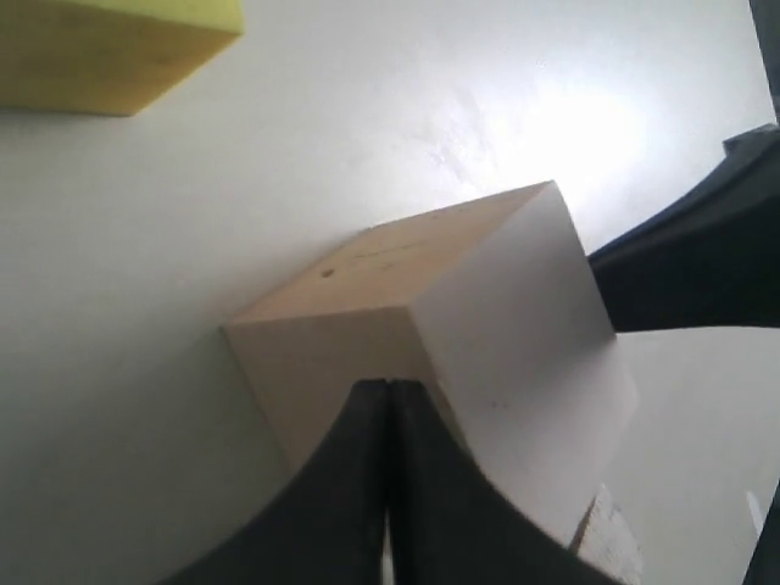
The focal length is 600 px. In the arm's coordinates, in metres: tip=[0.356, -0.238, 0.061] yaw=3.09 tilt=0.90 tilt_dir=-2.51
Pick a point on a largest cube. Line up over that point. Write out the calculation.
Largest cube: pixel (472, 299)
Spot straight below the gripper: (201, 405)
Gap right in the image ≈ 0.018 m
Gap up in the image ≈ 0.026 m
Image right, in the arm's axes = (cos(yaw), sin(yaw)) = (cos(3.09), sin(3.09)) = (-0.999, 0.052)
Image up, in the arm's axes = (-sin(yaw), cos(yaw)) = (-0.052, -0.999)
Move = gap right × image right + gap up × image up = 0.018 × (-0.999, 0.052) + 0.026 × (-0.052, -0.999) = (-0.019, -0.025) m
Goal = tip + move = (0.356, -0.238) + (-0.019, -0.025) = (0.337, -0.263) m
Length of the move = √((-0.019)² + (-0.025)²) = 0.031 m
Lined up before the move (within 0.02 m)? 0.031 ≥ 0.02, so no
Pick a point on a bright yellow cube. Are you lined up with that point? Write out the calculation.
Bright yellow cube: pixel (74, 55)
Spot straight below the gripper: (201, 405)
Gap right in the image ≈ -0.052 m
Gap up in the image ≈ 0.074 m
Image right, in the arm's axes = (cos(yaw), sin(yaw)) = (cos(3.09), sin(3.09)) = (-0.999, 0.052)
Image up, in the arm's axes = (-sin(yaw), cos(yaw)) = (-0.052, -0.999)
Move = gap right × image right + gap up × image up = -0.052 × (-0.999, 0.052) + 0.074 × (-0.052, -0.999) = (0.048, -0.077) m
Goal = tip + move = (0.356, -0.238) + (0.048, -0.077) = (0.404, -0.315) m
Length of the move = √(0.048² + (-0.077)²) = 0.091 m
Lined up (within 0.02 m)? 0.091 ≥ 0.02, so no
